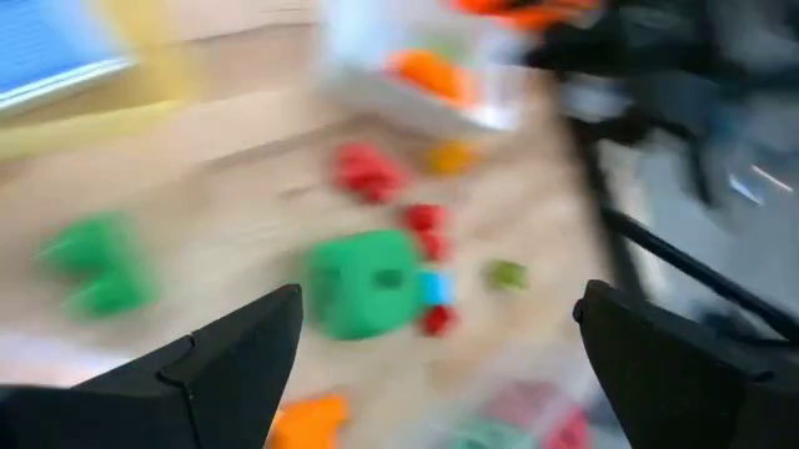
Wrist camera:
In image terms, to be aligned with the gripper, the yellow tub located at (120, 105) must travel to the right.
Which way the yellow tub located at (120, 105) moves to reach the green block located at (365, 280), left or right in the image: right.
Sliding the green block located at (365, 280) over to the yellow tub located at (120, 105) would move it in the image in this vertical direction: up.
